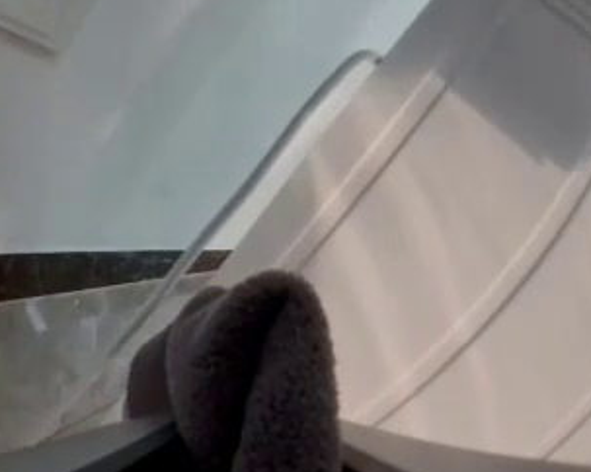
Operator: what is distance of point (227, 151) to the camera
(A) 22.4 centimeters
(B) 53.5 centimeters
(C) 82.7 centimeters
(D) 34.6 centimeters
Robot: (B) 53.5 centimeters
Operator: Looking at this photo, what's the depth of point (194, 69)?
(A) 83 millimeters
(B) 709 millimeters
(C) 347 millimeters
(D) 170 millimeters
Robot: (C) 347 millimeters
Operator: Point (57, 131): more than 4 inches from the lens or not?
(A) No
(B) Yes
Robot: (B) Yes
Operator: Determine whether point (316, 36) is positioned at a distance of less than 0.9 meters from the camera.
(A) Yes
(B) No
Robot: (A) Yes
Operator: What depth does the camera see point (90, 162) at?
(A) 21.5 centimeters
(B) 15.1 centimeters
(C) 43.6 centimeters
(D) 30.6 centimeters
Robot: (D) 30.6 centimeters
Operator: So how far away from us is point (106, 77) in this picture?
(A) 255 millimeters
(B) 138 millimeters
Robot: (A) 255 millimeters
